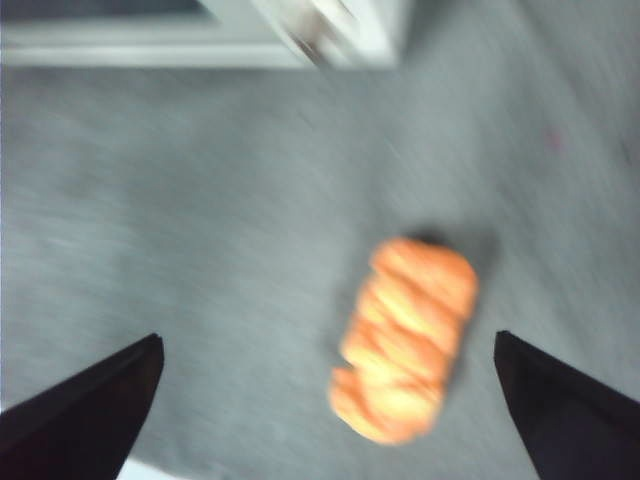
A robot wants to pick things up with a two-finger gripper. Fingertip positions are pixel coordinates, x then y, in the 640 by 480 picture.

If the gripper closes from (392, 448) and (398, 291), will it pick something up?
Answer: No

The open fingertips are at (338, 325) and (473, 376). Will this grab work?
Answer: Yes

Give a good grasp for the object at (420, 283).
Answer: [[346, 312], [472, 360]]

